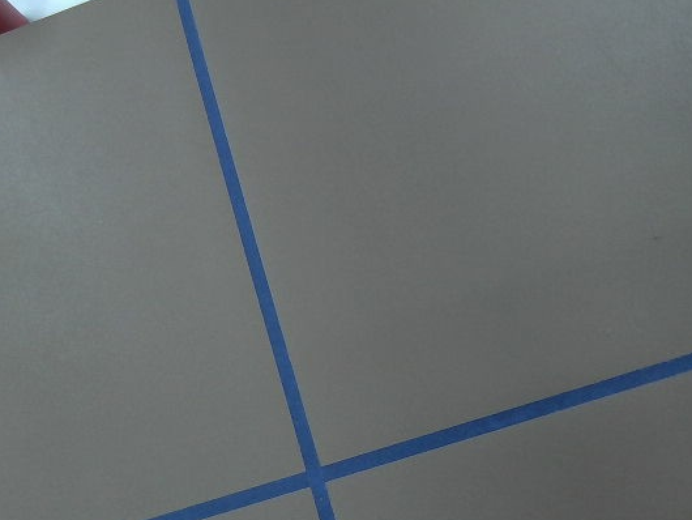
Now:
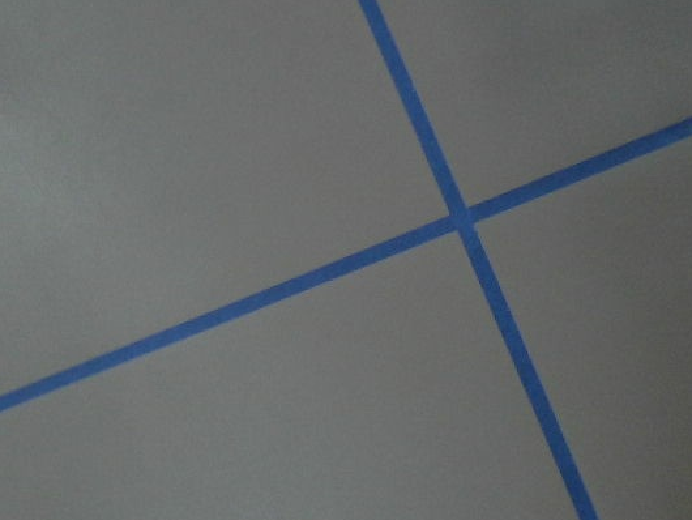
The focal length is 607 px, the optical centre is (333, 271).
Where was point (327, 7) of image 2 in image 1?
[221, 276]
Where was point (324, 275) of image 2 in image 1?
[190, 514]
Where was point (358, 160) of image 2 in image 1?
[231, 411]
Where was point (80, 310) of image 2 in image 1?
out of view
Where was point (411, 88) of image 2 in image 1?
[283, 353]
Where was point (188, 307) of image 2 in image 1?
out of view
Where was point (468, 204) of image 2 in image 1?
[322, 464]
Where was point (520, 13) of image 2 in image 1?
[378, 301]
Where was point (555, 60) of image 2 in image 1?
[404, 344]
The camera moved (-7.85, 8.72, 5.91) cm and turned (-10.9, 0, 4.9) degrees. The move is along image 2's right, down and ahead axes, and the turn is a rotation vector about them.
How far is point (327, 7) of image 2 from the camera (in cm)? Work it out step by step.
In image 1: (221, 276)
Lens distortion: small
Corrected for the turn = (221, 276) rotated by (10.9, 0, -4.9) degrees = (215, 169)
Disparity in y = 169 - 7 = 162 px
Pixels from centre = 169 - 271 = -102 px
Depth = (focal length · move down - pixels from centre · move ahead) / disparity = (607 · 8.72 - (-102) · 5.91) / 162 = (5293.04 - (-602.82)) / 162 = 5895.86 / 162 = 36.4 cm
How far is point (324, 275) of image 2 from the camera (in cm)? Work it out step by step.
In image 1: (190, 514)
Lens distortion: small
Corrected for the turn = (190, 514) rotated by (10.9, 0, -4.9) degrees = (213, 399)
Disparity in y = 399 - 275 = 124 px
Pixels from centre = 399 - 271 = 128 px
Depth = (focal length · move down - pixels from centre · move ahead) / disparity = (607 · 8.72 - 128 · 5.91) / 124 = (5293.04 - 756.48) / 124 = 4536.56 / 124 = 36.6 cm
